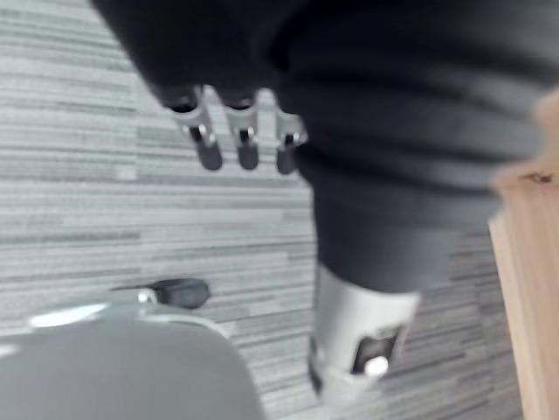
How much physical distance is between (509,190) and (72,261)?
1.199m

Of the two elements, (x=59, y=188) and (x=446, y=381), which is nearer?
(x=59, y=188)

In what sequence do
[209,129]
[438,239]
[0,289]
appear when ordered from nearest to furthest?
1. [438,239]
2. [209,129]
3. [0,289]

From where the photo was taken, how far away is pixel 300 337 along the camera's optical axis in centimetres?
62.9

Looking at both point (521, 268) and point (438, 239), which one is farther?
point (521, 268)

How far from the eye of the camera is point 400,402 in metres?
0.685

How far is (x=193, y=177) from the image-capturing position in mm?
608

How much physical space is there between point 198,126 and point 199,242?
481 mm

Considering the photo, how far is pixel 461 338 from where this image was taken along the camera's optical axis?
0.785 metres

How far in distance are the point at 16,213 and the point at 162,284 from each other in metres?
0.293

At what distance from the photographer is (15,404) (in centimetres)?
12.5

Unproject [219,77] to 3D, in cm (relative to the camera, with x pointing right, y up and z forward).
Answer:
(-1.6, 3.3, 6.3)

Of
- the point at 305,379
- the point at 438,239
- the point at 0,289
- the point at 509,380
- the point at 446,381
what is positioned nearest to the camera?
the point at 438,239

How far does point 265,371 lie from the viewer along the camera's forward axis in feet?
1.942

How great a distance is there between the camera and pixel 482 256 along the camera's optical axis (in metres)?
0.867

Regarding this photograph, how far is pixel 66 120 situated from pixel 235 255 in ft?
1.462

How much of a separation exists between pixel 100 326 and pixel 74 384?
1.66 inches

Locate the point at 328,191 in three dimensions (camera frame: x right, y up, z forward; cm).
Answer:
(1.0, 0.6, 6.0)

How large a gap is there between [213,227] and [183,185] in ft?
0.377

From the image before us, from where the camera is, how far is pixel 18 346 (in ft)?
0.480

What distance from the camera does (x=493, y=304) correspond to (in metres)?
0.849

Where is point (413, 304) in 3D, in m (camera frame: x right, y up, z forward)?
(0.036, -0.025, 0.073)

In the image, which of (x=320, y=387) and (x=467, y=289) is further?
(x=467, y=289)
